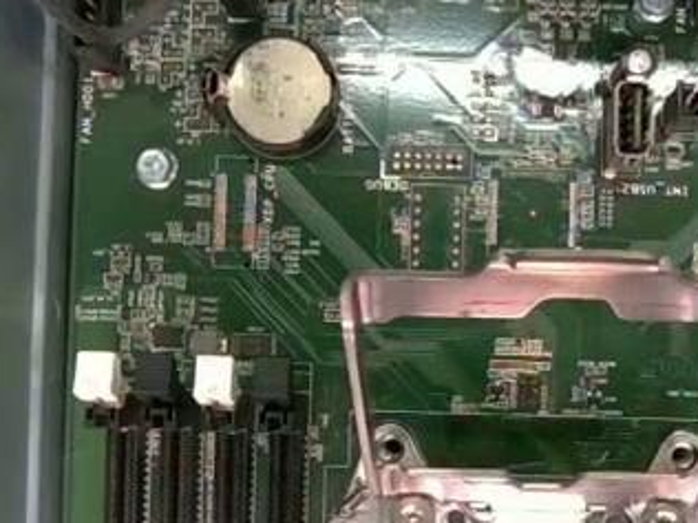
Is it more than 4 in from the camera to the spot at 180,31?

Yep.

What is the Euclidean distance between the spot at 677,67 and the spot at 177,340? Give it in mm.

~109 mm.

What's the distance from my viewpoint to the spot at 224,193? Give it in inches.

~6.9 in.

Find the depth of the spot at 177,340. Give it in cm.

~17.3 cm.

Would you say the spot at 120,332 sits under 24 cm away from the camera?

Yep.

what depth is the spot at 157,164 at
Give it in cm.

~17.7 cm.

